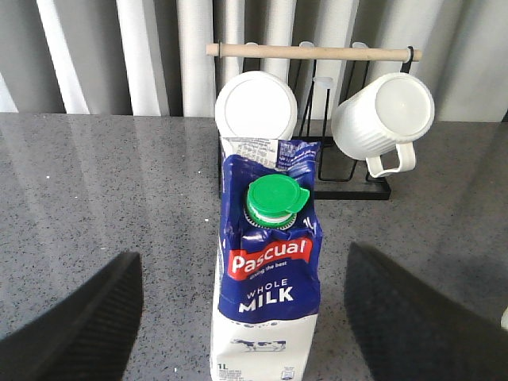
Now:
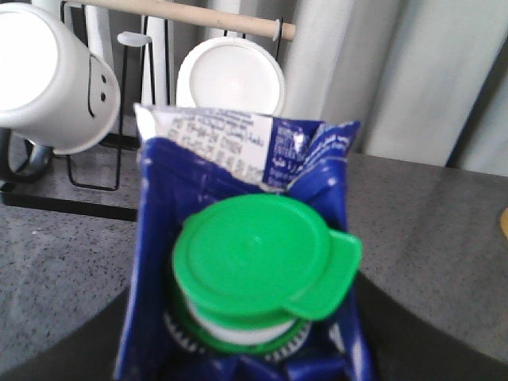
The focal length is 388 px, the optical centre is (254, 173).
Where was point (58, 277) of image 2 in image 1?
hidden
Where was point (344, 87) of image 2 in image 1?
[425, 73]
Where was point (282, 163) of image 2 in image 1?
moved
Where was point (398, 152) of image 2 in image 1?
[466, 117]
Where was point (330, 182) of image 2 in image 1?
moved
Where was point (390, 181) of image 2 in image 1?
[468, 142]
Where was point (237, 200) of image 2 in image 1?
moved
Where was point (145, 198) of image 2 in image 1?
on the gripper
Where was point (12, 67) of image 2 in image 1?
[260, 116]
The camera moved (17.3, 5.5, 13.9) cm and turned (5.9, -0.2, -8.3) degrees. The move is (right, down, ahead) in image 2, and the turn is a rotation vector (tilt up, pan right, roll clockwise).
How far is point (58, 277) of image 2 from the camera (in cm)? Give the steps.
Same point in image 1: hidden, so can't triangulate
Estimated depth ≈ 29.4 cm
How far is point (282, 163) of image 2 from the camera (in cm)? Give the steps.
Same point in image 1: it moved, so can't triangulate
Estimated depth ≈ 9.2 cm
